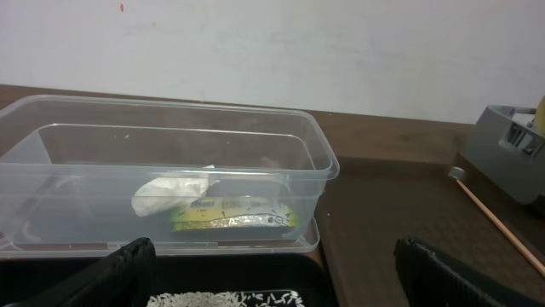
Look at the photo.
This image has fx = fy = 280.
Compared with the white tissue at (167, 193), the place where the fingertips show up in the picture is lower.
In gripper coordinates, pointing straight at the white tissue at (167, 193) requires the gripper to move down.
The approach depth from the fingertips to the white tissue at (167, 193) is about 0.13m.
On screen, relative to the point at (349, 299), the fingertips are higher.
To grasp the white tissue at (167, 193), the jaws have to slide left.
